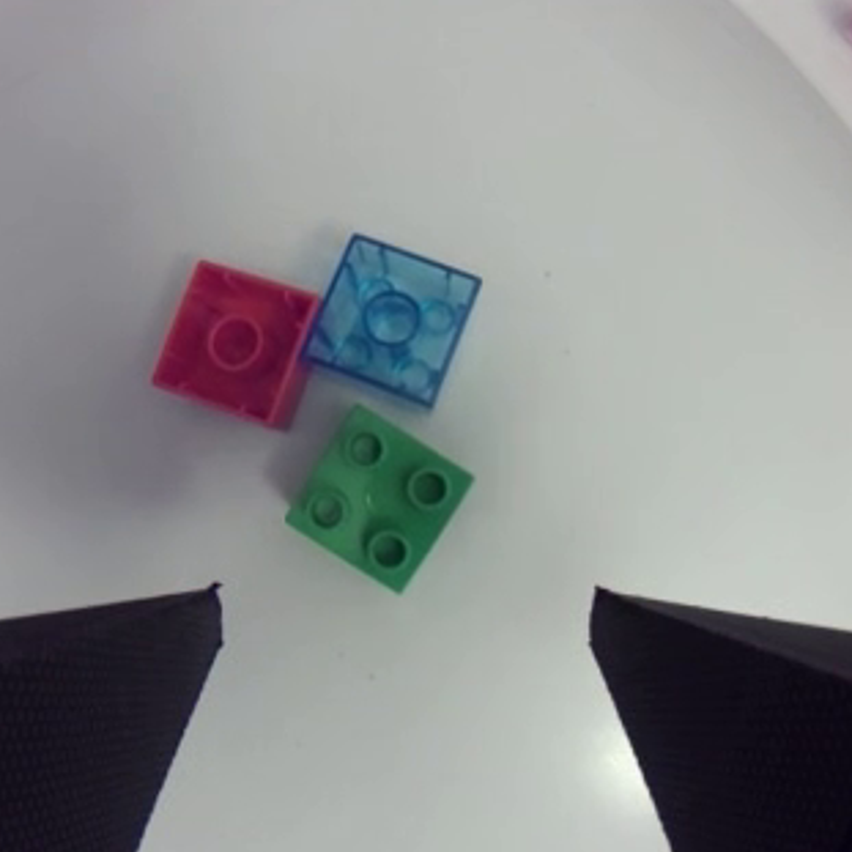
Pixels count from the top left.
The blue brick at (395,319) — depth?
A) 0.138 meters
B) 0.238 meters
A

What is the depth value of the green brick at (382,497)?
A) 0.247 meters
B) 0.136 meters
B

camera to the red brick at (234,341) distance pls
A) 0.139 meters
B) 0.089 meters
A

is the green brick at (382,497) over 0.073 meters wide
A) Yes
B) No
B

